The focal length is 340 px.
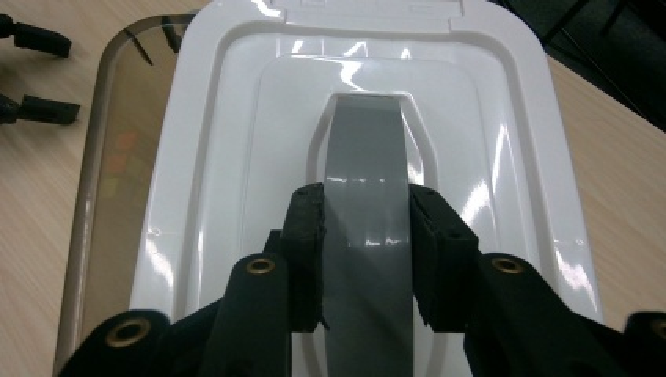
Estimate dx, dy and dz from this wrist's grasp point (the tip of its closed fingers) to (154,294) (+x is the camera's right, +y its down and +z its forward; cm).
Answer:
(-7.4, 3.2, 1.2)

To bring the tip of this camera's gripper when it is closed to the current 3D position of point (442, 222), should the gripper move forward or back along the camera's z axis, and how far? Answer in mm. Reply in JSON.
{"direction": "back", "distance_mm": 32}

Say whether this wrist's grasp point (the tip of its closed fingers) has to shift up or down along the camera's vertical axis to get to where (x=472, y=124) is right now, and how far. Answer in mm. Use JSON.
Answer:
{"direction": "up", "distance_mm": 40}

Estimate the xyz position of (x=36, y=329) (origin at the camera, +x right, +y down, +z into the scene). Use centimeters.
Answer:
(-22.9, 10.9, 26.3)

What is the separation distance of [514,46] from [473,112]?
0.042 metres

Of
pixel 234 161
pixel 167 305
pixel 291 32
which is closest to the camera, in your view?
pixel 167 305

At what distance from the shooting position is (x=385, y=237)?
3.48 inches

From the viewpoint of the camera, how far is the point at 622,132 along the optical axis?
1.164 ft

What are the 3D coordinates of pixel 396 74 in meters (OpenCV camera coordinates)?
(0.034, -0.061, 0.183)

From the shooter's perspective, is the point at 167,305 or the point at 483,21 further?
the point at 483,21

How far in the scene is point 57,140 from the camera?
0.318m

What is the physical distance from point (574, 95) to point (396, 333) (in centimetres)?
40.0

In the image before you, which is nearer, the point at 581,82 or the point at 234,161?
the point at 234,161

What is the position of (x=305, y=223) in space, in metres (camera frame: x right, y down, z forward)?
(-0.006, 0.008, 0.079)

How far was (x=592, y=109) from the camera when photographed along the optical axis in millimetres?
363

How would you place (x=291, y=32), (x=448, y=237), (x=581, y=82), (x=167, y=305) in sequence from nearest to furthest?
(x=448, y=237) → (x=167, y=305) → (x=291, y=32) → (x=581, y=82)

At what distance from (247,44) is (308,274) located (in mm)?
153

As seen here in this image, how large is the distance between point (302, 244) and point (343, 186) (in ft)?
0.085

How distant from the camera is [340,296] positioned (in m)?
0.086

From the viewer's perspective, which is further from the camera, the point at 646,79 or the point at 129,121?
the point at 646,79

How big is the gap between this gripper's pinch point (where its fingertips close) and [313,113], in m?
0.080

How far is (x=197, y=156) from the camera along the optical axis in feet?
0.511

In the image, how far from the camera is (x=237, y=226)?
157 mm

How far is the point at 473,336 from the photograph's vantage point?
72mm

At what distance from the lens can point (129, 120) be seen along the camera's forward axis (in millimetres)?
215

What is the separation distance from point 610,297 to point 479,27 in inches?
10.50

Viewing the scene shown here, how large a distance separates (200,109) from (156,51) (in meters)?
0.089
